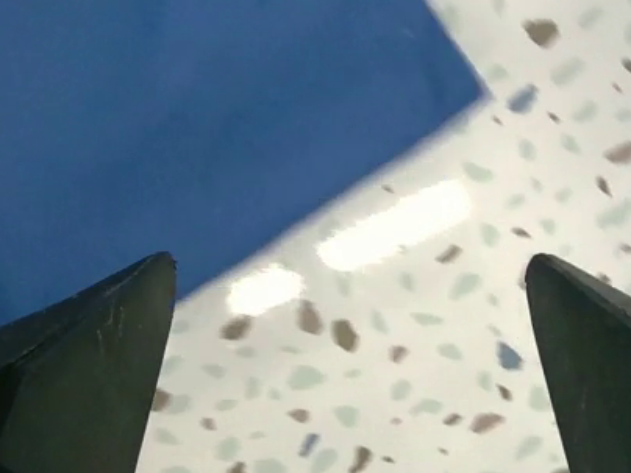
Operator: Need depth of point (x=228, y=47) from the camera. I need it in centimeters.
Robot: That's 30.4 cm.
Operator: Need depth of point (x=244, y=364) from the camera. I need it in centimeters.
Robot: That's 34.8 cm.
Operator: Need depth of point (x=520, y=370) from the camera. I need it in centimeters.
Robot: That's 37.4 cm.
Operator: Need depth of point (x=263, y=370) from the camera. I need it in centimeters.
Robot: That's 35.1 cm.
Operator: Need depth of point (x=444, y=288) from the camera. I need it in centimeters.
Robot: That's 35.4 cm.
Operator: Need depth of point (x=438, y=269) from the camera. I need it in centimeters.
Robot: That's 35.1 cm.
